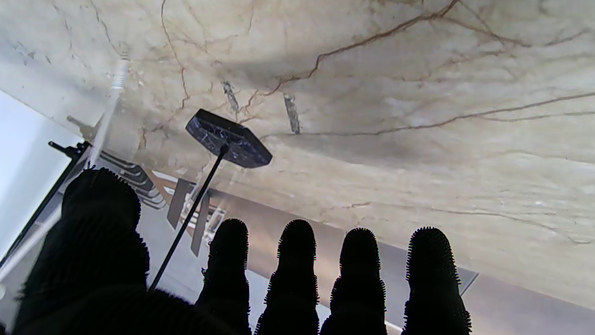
**Question:** From the viewpoint of this shot, is the surface at (396, 8) under 2.9 inches away? Return a boolean.
**Answer:** False

**Question:** camera to the surface at (520, 257) distance pls
(Unit: inches) Reply in plain English.
**Answer:** It's roughly 11.3 inches from the lens.

**Question:** Along the viewing direction, how far away is the surface at (490, 143)? (Unit: inches) Reply in plain English.
**Answer:** 6.3 inches or so.

**Question:** what is distance of the surface at (240, 157) to the camera
(Unit: inches) Reply in plain English.
**Answer:** Its depth is about 12.3 inches.

**Question:** depth from camera for the surface at (242, 164)
(Unit: inches) Reply in plain English.
**Answer:** Roughly 13.2 inches.

**Question:** What's the depth to the surface at (531, 203)? (Unit: inches) Reply in plain English.
**Answer:** 7.7 inches from the camera.

**Question:** Does the surface at (345, 201) lie beyond 5.9 inches of the camera? Return a boolean.
**Answer:** True

